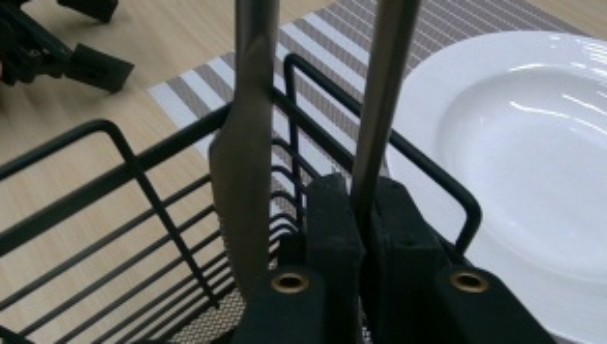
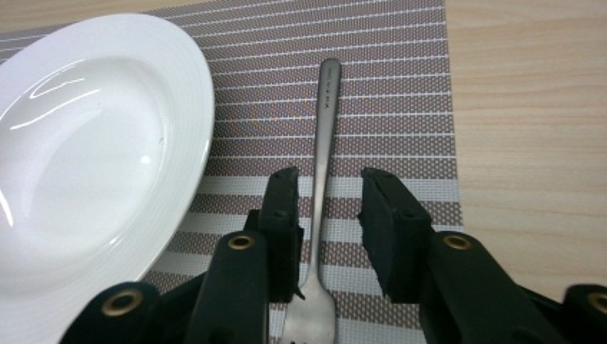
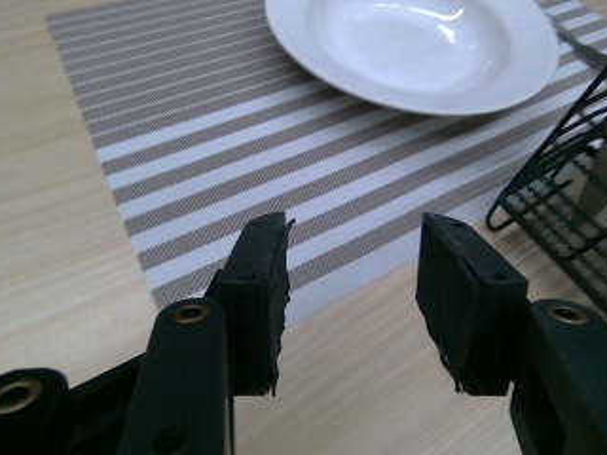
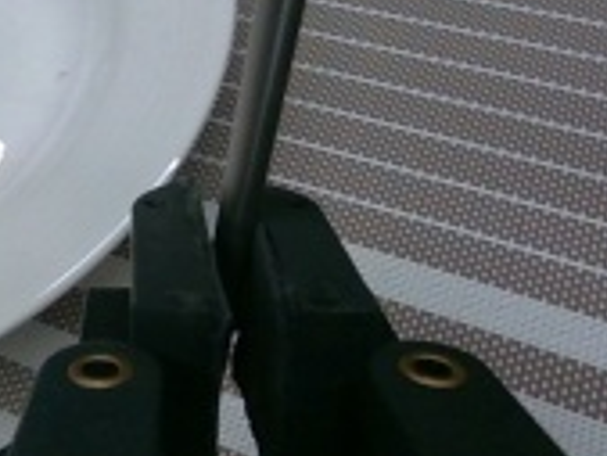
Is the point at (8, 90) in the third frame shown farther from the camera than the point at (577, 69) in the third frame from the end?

yes

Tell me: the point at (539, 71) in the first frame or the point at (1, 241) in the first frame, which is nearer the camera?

the point at (1, 241) in the first frame

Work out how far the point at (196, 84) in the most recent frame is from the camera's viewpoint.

approx. 17.5 centimeters

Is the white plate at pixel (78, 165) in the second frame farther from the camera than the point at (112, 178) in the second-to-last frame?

no

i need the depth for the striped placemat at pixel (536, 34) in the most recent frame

approx. 23.0 centimeters

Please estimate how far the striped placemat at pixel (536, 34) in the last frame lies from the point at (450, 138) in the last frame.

approx. 4.4 centimeters

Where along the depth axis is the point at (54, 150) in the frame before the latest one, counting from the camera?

approx. 24.8 centimeters

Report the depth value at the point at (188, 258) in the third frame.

approx. 21.6 centimeters

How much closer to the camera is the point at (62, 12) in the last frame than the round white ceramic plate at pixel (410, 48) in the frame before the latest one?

9.7 centimeters

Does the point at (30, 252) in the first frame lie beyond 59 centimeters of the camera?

no

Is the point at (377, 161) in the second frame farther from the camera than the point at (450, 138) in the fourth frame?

no

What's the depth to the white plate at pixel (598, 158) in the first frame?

approx. 26.6 centimeters

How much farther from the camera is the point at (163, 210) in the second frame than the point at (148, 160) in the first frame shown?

2.4 centimeters

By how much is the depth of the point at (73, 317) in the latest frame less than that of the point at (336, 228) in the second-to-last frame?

4.8 centimeters

